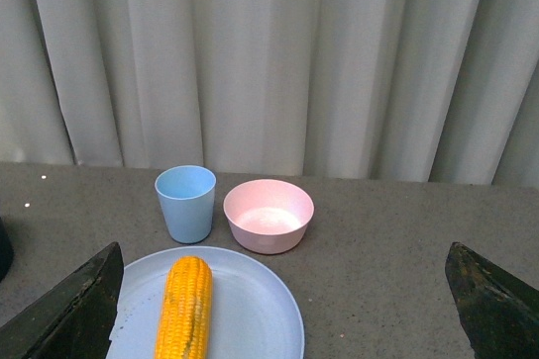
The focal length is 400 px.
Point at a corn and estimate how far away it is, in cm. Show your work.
Position in the image: (185, 314)
Edges: (159, 324), (208, 331)
Apparent size = sqrt((208 - 159)^2 + (331 - 324)^2) = 49 px
Real size ≈ 4.5 cm
Depth = focal length * real size / apparent size = 400 * 4.5 / 49 = 36.7 cm
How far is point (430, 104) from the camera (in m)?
0.600
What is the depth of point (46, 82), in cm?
61.1
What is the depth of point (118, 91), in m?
0.630
